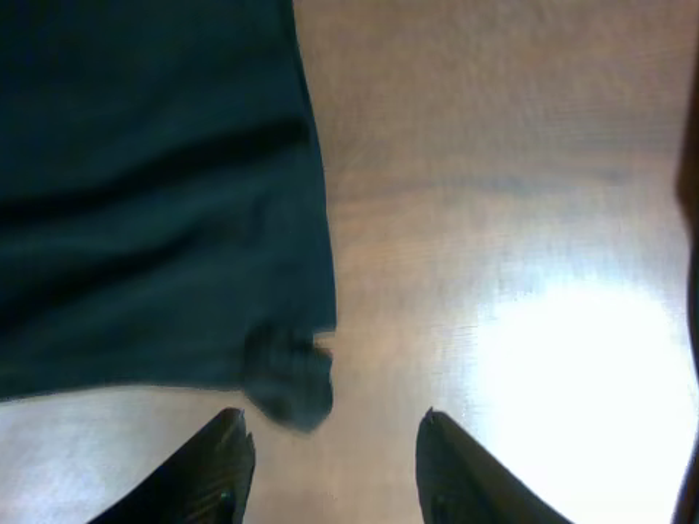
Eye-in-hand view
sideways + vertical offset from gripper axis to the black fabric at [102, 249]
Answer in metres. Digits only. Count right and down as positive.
(-0.137, 0.038)
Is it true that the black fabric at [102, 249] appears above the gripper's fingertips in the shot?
yes
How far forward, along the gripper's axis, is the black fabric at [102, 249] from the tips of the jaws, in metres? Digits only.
0.181
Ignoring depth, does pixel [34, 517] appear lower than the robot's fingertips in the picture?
yes
